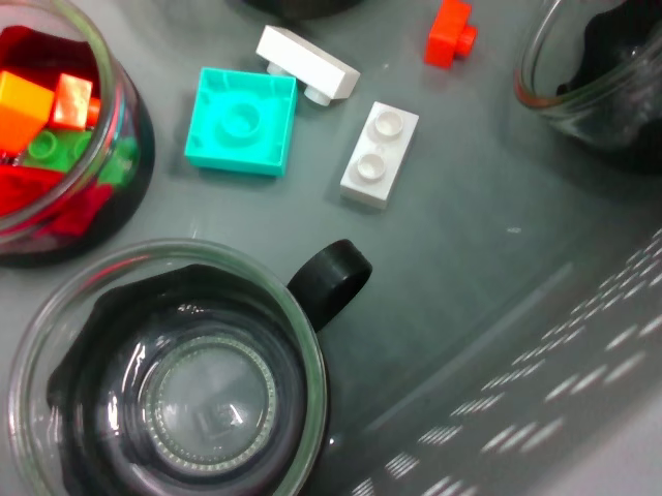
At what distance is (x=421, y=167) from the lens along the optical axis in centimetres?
20.8

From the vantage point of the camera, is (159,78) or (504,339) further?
(159,78)

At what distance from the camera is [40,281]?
8.04 inches

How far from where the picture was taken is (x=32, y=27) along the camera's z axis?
0.629 feet

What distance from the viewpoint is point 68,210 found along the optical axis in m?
0.17

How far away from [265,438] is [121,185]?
0.09m

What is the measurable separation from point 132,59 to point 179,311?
9.8 centimetres

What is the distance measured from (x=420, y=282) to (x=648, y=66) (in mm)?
85

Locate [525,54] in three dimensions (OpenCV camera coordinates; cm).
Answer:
(6.6, -6.4, 20.7)

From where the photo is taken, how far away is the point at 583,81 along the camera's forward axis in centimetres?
20.2

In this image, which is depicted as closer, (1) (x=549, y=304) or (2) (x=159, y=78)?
(1) (x=549, y=304)

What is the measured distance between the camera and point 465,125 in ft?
0.69

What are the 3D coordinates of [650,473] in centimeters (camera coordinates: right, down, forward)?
(2.2, 1.5, 4.4)

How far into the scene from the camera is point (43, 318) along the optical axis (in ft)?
0.48

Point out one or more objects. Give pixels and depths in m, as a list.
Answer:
- teal square block (240,121): 0.207 m
- white two-stud block (380,154): 0.199 m
- teacup (171,388): 0.188 m
- small red block (450,29): 0.205 m

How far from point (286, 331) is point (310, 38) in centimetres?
10.9

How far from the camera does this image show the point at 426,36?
220 mm
